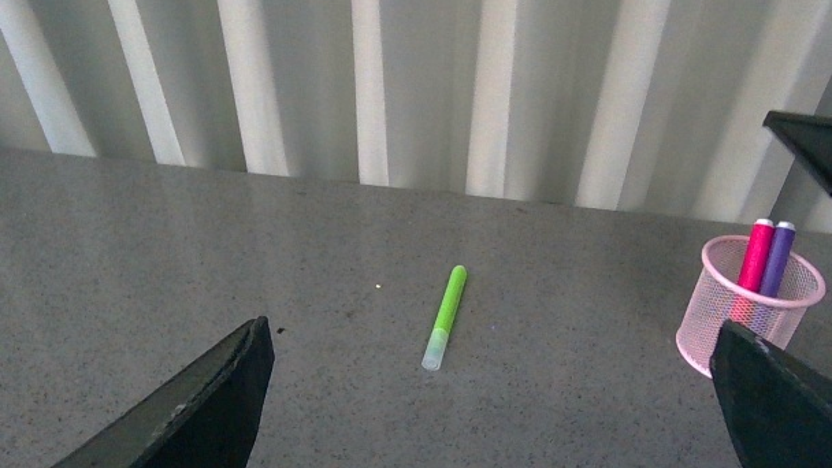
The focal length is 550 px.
Measured at the fingertips, my distance to the purple pen near <780, 255> is fifteen inches.
The left/right gap between the gripper fingers and the cup near <746, 308> measures nine inches right.
The cup near <746, 308> sits sixteen inches from the camera.
